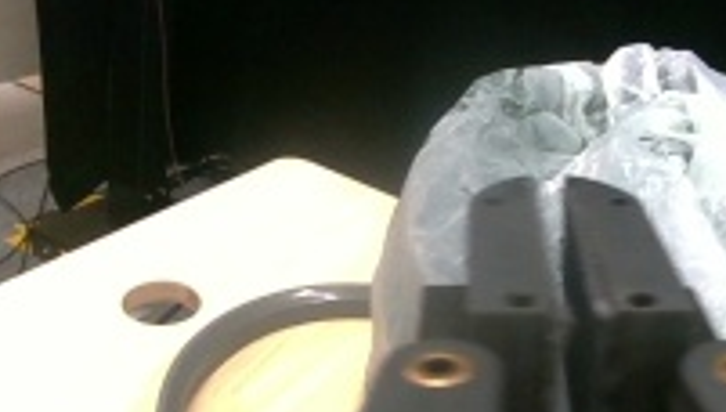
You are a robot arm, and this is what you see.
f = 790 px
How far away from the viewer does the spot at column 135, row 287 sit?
1.8 feet
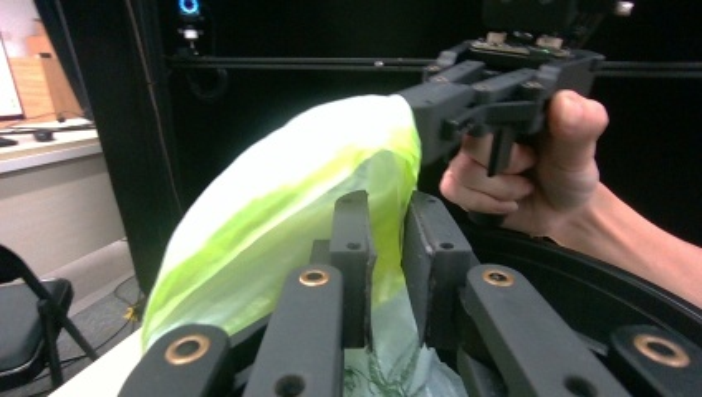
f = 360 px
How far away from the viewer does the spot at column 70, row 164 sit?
4.5 feet
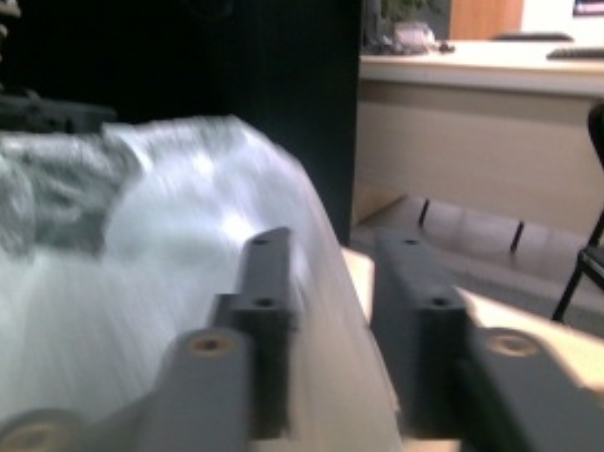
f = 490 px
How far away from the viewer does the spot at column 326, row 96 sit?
5.1 feet
